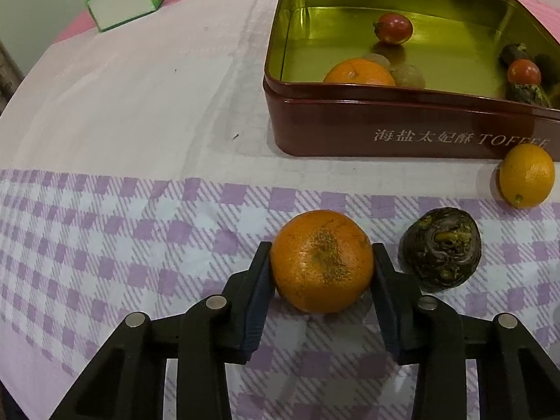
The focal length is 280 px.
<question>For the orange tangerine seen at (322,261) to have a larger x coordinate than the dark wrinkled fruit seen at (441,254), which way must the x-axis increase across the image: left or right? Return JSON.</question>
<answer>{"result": "left"}</answer>
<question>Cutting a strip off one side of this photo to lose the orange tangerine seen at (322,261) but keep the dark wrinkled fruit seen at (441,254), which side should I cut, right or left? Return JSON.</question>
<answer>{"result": "left"}</answer>
